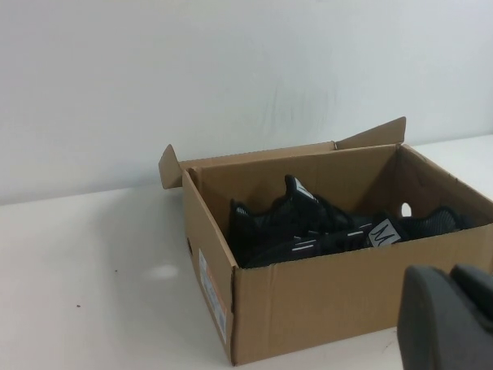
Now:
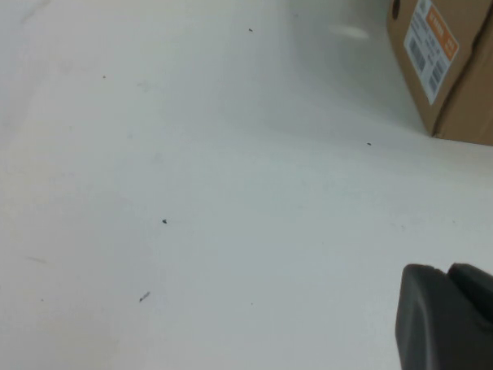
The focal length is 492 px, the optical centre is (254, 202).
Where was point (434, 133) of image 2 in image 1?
[234, 364]
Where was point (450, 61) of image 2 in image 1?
[225, 316]
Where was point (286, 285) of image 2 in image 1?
out of view
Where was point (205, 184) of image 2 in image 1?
out of view
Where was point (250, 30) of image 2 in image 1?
[78, 306]
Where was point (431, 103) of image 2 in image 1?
[225, 342]
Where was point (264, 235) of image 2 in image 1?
out of view
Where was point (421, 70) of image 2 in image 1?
[214, 310]
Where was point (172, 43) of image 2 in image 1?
[13, 350]
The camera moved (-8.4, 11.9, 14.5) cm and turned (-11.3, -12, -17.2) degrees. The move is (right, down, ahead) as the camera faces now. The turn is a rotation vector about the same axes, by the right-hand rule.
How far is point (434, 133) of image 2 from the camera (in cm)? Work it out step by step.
In image 1: (234, 364)
Lens distortion: small
With the camera's turn undone = (234, 364) rotated by (11.3, 12, 17.2) degrees = (304, 266)
Parallax in y = 266 - 133 = 133 px
Pixels from centre = 266 - 202 = 64 px
Depth = (focal length * move down - pixels from centre * move ahead) / parallax = (492 * 11.9 - 64 * 14.5) / 133 = (5854.8 - 928) / 133 = 4926.8 / 133 = 37.0 cm
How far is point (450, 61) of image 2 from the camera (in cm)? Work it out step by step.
In image 1: (225, 316)
Lens distortion: small
With the camera's turn undone = (225, 316) rotated by (11.3, 12, 17.2) degrees = (309, 220)
Parallax in y = 220 - 61 = 159 px
Pixels from centre = 220 - 202 = 18 px
Depth = (focal length * move down - pixels from centre * move ahead) / parallax = (492 * 11.9 - 18 * 14.5) / 159 = (5854.8 - 261) / 159 = 5593.8 / 159 = 35.2 cm
